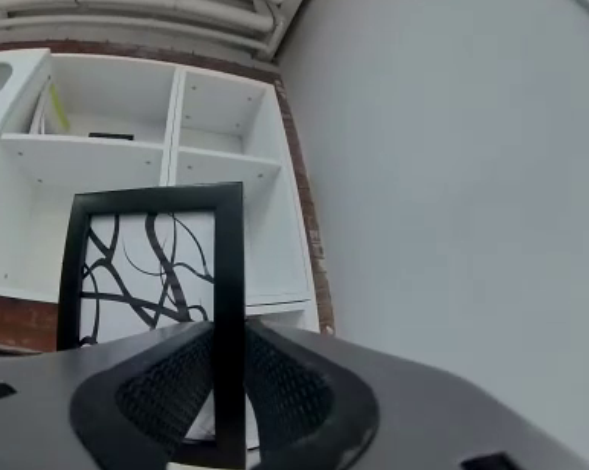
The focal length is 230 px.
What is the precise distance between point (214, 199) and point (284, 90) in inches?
55.11

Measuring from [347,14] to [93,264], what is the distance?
4.008 feet

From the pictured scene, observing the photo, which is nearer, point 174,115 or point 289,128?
point 174,115

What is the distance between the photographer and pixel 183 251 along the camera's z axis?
0.364ft

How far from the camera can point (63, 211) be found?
0.40 meters

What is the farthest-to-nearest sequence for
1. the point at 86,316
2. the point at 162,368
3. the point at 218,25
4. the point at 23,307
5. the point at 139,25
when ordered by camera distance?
the point at 218,25 → the point at 139,25 → the point at 23,307 → the point at 86,316 → the point at 162,368

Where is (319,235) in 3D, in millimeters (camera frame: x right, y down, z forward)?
(108, 4, 1012)

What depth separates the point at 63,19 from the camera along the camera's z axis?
0.45m

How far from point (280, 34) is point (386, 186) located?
1.04 m

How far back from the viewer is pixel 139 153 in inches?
15.68

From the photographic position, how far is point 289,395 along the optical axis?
8.0 centimetres

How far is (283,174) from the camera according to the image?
21.85 inches

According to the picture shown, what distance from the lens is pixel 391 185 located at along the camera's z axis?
714mm

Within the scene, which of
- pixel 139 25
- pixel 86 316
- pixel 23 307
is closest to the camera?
pixel 86 316

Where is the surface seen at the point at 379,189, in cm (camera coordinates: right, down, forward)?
(27.8, -13.9, 75.3)

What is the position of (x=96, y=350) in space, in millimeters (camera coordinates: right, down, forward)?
(-63, 43, 56)

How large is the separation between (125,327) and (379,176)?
784 millimetres

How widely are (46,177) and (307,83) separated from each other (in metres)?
1.18

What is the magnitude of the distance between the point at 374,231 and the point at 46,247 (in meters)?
0.96

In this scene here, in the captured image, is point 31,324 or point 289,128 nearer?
point 31,324

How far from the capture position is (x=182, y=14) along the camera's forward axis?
0.76 m

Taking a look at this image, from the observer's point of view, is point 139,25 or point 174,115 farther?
point 139,25

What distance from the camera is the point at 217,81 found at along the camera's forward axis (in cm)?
57.8
